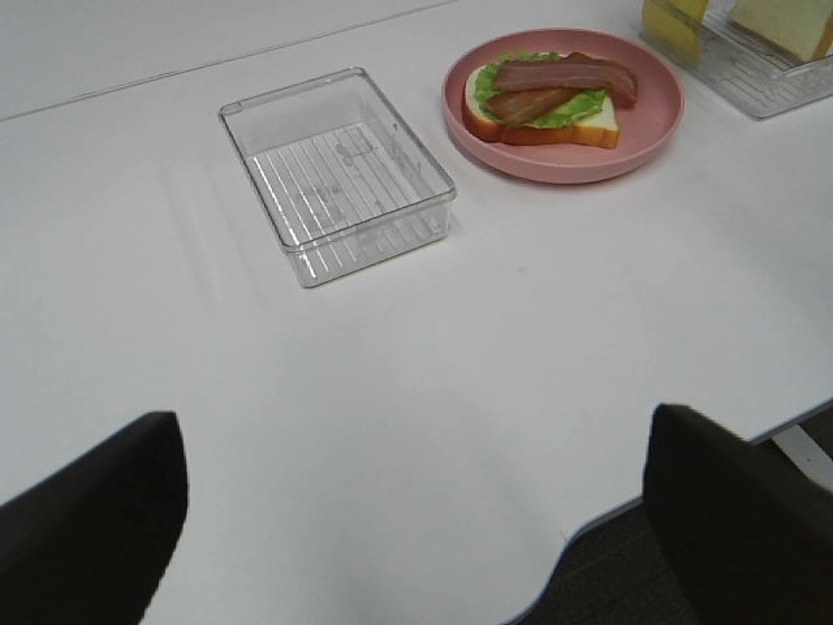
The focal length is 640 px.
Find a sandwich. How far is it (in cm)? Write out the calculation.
Location: (536, 98)
Edge pixels: (464, 96), (634, 101)
Size in pixels = sqrt((634 - 464)^2 + (101 - 96)^2) = 170 px
True size: about 15.4 cm
Depth = focal length * true size / size in pixels = 640 * 15.4 / 170 = 58.0 cm
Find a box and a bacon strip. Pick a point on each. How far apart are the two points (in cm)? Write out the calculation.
Box: pixel (354, 194), depth: about 53.8 cm
Bacon strip: pixel (577, 72), depth: about 56.7 cm
Offset in the image plane: about 22.2 cm
Depth offset = 56.7 - 53.8 = 2.9 cm
Total distance = sqrt(offset in the image plane^2 + depth offset^2) = sqrt(22.2^2 + 2.9^2) = 22.4 cm
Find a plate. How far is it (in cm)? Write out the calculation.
Location: (648, 124)
Edge pixels: (444, 106), (683, 106)
Size in pixels = 683 - 444 = 239 px
True size: about 20.5 cm
Depth = focal length * true size / size in pixels = 640 * 20.5 / 239 = 54.9 cm
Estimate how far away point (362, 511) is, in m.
0.363
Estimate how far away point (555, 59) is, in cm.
59.7
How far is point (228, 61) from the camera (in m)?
0.683
